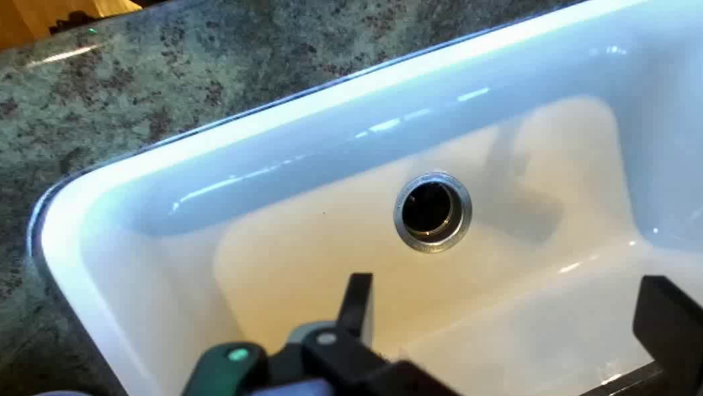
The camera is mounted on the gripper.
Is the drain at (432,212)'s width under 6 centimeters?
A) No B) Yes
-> A
